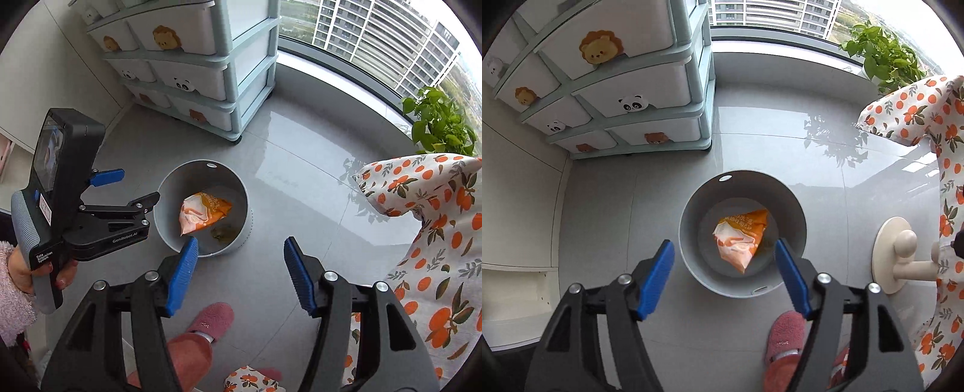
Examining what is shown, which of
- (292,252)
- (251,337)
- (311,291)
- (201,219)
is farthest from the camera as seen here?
(251,337)

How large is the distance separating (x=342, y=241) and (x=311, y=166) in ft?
1.052

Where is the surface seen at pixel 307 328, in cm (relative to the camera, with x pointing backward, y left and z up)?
(-53.6, -25.3, -51.0)

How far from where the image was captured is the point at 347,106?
638mm

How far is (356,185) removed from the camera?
0.673 meters

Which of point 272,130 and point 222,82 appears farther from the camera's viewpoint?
point 272,130

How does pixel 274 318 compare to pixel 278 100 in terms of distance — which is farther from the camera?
pixel 278 100

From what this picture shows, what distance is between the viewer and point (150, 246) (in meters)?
0.647

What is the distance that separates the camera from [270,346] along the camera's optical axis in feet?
1.726

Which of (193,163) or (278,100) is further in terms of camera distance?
(278,100)

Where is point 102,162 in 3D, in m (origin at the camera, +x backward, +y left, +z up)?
(-0.763, 0.721, 0.169)

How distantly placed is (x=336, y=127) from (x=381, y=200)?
0.619 m

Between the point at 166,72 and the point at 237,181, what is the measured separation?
419mm

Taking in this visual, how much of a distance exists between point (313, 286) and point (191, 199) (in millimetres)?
403

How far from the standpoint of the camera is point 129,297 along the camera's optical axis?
0.203 ft

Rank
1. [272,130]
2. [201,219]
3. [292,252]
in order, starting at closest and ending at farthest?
[292,252], [201,219], [272,130]

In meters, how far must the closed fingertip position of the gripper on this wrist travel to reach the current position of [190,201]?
0.333

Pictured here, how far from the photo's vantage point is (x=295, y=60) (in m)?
0.639

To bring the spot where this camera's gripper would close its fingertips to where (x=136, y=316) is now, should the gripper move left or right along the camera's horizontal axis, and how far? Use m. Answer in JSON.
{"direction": "left", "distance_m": 0.040}

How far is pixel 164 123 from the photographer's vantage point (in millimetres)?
785

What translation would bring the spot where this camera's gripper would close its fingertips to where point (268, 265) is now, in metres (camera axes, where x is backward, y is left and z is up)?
(-0.484, -0.096, -0.211)

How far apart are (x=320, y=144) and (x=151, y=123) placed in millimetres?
796

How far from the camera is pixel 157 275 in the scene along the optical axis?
75mm

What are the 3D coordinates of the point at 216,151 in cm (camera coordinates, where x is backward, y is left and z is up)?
(-73.1, 10.0, 17.2)

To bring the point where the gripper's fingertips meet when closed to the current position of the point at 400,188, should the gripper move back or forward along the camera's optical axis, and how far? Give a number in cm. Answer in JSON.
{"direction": "forward", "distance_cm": 8.6}

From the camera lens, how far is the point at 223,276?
61.0cm

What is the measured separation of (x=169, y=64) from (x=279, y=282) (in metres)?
0.781
